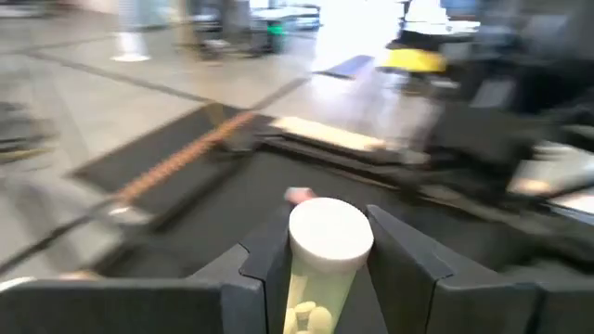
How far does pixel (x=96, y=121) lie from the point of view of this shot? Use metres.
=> ~2.43 m
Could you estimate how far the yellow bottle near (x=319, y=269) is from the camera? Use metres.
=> ~0.09 m
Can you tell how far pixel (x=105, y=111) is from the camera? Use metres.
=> ~2.58 m
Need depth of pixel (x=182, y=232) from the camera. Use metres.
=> ~0.45 m
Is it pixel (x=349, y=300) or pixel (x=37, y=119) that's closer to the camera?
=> Pixel (x=349, y=300)
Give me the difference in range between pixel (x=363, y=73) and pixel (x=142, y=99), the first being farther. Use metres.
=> ~1.09 m
